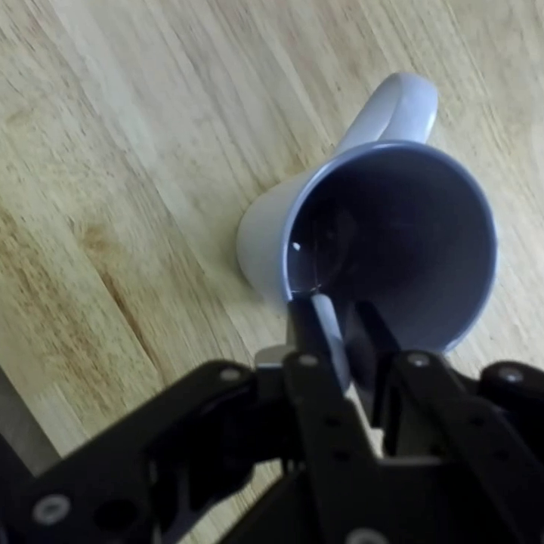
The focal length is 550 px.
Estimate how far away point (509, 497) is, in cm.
7.7
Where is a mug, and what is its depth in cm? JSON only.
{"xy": [371, 231], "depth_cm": 29.4}
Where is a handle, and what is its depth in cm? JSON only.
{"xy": [398, 114], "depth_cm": 21.6}
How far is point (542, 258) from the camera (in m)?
0.35
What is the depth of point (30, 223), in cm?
29.8
